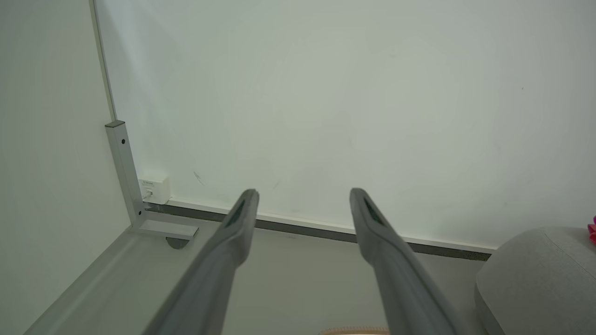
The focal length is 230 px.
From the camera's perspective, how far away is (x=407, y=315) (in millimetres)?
55

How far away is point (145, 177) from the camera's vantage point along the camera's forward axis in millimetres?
731

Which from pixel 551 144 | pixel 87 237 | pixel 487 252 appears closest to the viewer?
pixel 87 237

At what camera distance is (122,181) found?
587 millimetres

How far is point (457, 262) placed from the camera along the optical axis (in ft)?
2.71

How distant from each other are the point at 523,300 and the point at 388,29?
27.10 inches

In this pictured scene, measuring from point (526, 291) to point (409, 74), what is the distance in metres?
0.57

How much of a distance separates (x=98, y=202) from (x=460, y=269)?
1.13 meters

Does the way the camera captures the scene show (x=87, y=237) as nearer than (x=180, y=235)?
Yes

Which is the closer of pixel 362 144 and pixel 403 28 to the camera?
pixel 403 28

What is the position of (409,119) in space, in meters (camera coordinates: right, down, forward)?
(0.305, -0.160, 0.625)

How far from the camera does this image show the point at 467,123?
2.033 ft

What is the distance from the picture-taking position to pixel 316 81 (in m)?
0.59

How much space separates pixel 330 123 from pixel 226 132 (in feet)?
1.01

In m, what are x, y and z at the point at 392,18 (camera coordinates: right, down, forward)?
(0.219, -0.373, 0.519)

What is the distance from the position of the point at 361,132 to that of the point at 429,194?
0.32 metres

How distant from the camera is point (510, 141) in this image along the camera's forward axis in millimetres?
633

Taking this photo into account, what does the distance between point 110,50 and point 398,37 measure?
754 millimetres

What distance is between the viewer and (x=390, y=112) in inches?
24.42

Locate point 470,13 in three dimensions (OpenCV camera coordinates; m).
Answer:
(0.396, -0.380, 0.501)

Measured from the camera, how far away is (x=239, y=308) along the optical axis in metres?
0.58

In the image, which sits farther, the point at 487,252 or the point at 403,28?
the point at 487,252

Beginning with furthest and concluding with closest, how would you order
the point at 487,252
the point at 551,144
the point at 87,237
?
the point at 487,252 → the point at 551,144 → the point at 87,237
